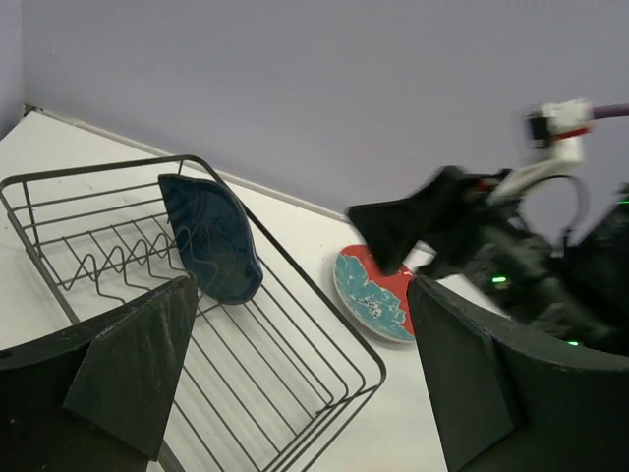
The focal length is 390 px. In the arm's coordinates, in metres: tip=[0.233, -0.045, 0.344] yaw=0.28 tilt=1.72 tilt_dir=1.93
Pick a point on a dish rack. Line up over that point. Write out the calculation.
Dish rack: pixel (278, 374)
Spot straight below the gripper: below the picture
Offset right in the picture ≈ 0.117 m
Offset up in the picture ≈ 0.161 m
Picture right, in the arm's axes = (cos(yaw), sin(yaw)) = (cos(0.28), sin(0.28)) = (0.961, 0.276)
Picture up, in the arm's axes = (-sin(yaw), cos(yaw)) = (-0.276, 0.961)
Move = offset right * picture right + offset up * picture up = 0.117 * (0.961, 0.276) + 0.161 * (-0.276, 0.961) = (0.068, 0.187) m
Goal = tip + move = (0.233, -0.045) + (0.068, 0.187) = (0.301, 0.142) m
Length of the move = sqrt(0.068^2 + 0.187^2) = 0.199 m
Already lined up (within 0.02 m)? 0.199 >= 0.02, so no
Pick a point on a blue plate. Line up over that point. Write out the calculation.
Blue plate: pixel (206, 213)
Spot straight below the gripper: below the picture
Offset right in the picture ≈ -0.036 m
Offset up in the picture ≈ 0.295 m
Picture right, in the arm's axes = (cos(yaw), sin(yaw)) = (cos(0.28), sin(0.28)) = (0.961, 0.276)
Picture up, in the arm's axes = (-sin(yaw), cos(yaw)) = (-0.276, 0.961)
Move = offset right * picture right + offset up * picture up = -0.036 * (0.961, 0.276) + 0.295 * (-0.276, 0.961) = (-0.116, 0.274) m
Goal = tip + move = (0.233, -0.045) + (-0.116, 0.274) = (0.117, 0.229) m
Length of the move = sqrt((-0.116)^2 + 0.274^2) = 0.298 m
Already lined up (within 0.02 m)? 0.298 >= 0.02, so no
